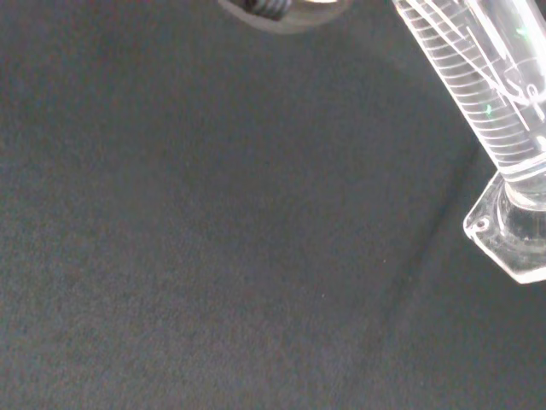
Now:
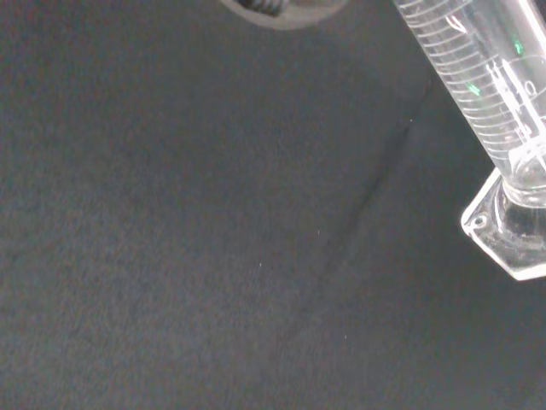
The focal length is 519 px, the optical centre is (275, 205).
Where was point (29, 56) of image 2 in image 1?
[93, 84]
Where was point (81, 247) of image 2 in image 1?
[138, 273]
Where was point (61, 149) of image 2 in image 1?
[121, 173]
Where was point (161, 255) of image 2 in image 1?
[219, 284]
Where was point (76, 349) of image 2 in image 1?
[132, 384]
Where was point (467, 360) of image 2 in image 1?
out of view
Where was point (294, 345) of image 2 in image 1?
[363, 389]
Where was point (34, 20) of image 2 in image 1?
[98, 50]
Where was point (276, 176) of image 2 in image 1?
[337, 200]
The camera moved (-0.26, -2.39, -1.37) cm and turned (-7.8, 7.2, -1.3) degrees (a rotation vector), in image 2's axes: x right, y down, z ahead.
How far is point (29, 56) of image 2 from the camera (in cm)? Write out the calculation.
In image 1: (93, 84)
Lens distortion: small
Without the rotation = (93, 84) rotated by (7.8, -7.2, 1.3) degrees = (10, -8)
Parallax in y = -8 - 56 = -64 px
Pixels from centre = -8 - 205 = -213 px
Depth = (focal length · move down - pixels from centre · move ahead) / parallax = (519 · (-2.39) - (-213) · (-1.37)) / (-64) = (-1240.41 - 291.81) / (-64) = -1532.22 / (-64) = 23.9 cm
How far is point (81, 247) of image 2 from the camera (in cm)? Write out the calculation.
In image 1: (138, 273)
Lens distortion: small
Without the rotation = (138, 273) rotated by (7.8, -7.2, 1.3) degrees = (66, 199)
Parallax in y = 199 - 247 = -48 px
Pixels from centre = 199 - 205 = -6 px
Depth = (focal length · move down - pixels from centre · move ahead) / parallax = (519 · (-2.39) - (-6) · (-1.37)) / (-48) = (-1240.41 - 8.22) / (-48) = -1248.63 / (-48) = 26.0 cm
